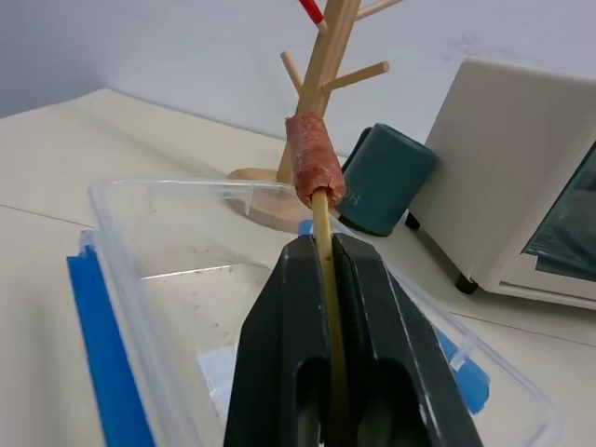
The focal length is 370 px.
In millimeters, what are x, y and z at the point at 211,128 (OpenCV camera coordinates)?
(-127, -151, 570)

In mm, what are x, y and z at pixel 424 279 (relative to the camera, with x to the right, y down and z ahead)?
(124, 52, 345)

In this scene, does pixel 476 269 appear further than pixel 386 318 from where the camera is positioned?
Yes

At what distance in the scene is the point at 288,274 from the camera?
7.2 cm

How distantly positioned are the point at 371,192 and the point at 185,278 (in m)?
0.22

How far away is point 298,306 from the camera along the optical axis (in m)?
0.06

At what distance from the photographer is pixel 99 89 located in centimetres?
62.1

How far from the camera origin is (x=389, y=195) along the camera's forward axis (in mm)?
387

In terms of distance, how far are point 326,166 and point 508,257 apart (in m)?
0.25

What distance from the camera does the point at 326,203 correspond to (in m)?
0.11

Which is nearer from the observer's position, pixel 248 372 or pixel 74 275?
pixel 248 372

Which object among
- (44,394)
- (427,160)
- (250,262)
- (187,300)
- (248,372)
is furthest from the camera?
(427,160)

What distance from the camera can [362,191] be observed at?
1.289 feet

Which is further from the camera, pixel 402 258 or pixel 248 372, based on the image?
pixel 402 258

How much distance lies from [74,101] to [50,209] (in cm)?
31.5

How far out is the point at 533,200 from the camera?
27.4 centimetres

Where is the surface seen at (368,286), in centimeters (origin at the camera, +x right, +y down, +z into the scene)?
(1.4, 1.1, 6.8)

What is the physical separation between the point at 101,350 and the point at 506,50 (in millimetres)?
700

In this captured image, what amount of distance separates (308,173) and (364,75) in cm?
20.7

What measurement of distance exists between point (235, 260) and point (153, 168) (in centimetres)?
18.1

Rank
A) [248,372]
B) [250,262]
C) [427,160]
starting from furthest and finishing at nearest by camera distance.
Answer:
[427,160], [250,262], [248,372]

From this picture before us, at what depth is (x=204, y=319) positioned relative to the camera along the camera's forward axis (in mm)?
221

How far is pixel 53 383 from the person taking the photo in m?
0.16
